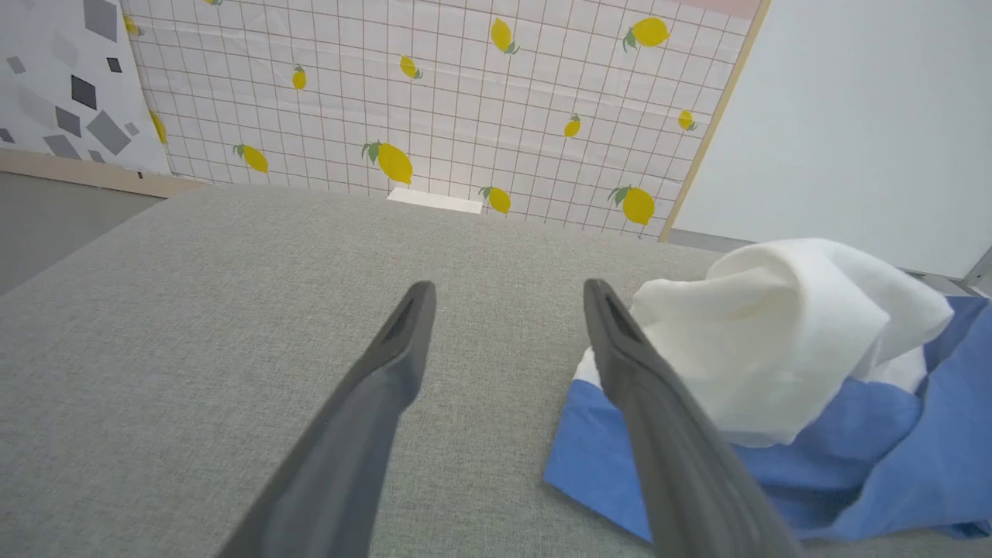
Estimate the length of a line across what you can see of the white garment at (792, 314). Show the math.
True size ≈ 6.0 cm
Edges: (763, 244), (829, 402)
Apparent size = √((829 − 763)² + (402 − 244)²) = 171 px
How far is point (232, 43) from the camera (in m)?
0.760
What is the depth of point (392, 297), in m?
0.269
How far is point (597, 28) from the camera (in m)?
0.711
